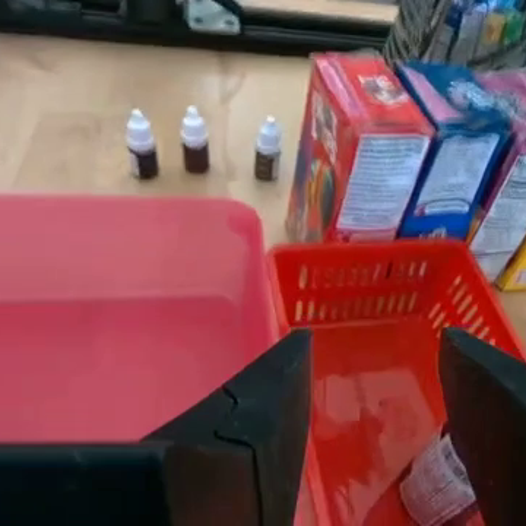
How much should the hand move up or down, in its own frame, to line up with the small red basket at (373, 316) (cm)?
down by 7.4 centimetres

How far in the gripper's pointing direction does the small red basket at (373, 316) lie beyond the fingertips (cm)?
16.2 centimetres

